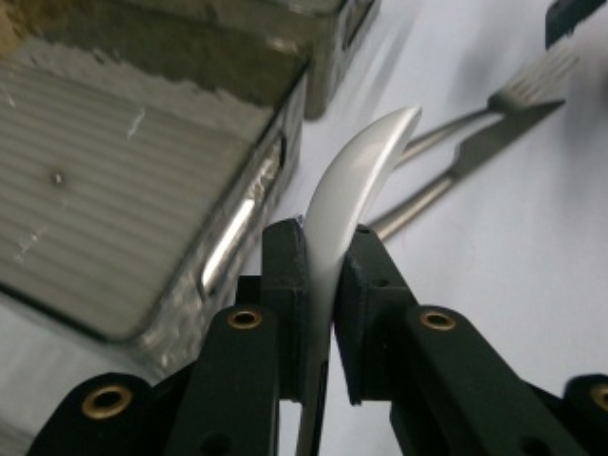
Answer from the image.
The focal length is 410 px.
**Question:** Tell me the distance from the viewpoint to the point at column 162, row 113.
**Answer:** 27.2 cm

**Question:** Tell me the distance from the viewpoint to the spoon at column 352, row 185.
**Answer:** 9.5 cm

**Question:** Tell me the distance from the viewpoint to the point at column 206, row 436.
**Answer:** 4.8 cm

